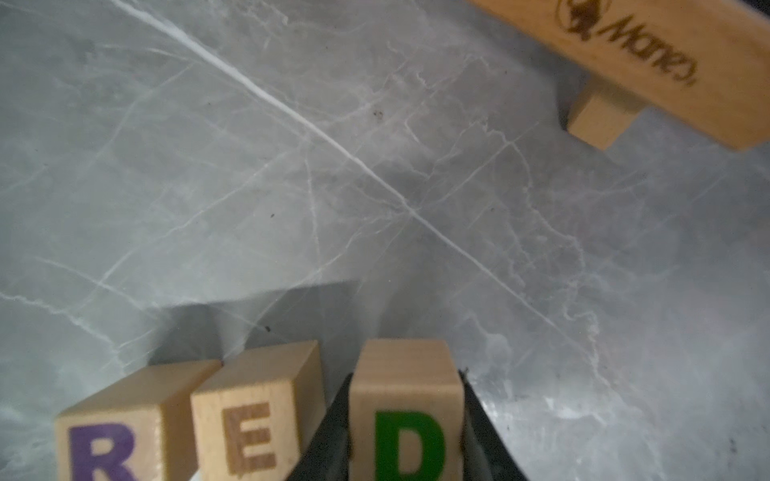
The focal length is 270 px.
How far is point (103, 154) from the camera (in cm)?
10.4
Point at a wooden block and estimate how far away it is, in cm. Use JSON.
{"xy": [407, 401], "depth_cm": 6.8}
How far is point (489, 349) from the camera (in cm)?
11.2
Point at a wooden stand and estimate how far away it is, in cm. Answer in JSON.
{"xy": [605, 109], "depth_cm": 9.9}
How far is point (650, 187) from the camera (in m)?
0.116
